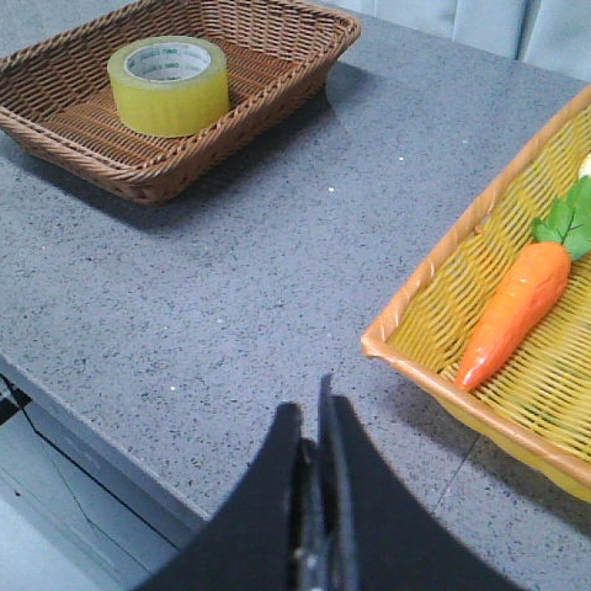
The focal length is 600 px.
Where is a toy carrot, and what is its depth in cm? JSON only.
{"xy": [533, 283], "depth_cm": 40.9}
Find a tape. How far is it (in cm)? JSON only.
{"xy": [182, 86], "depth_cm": 54.5}
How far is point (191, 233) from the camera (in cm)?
50.5
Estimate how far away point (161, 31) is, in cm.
69.0
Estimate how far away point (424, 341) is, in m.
0.377
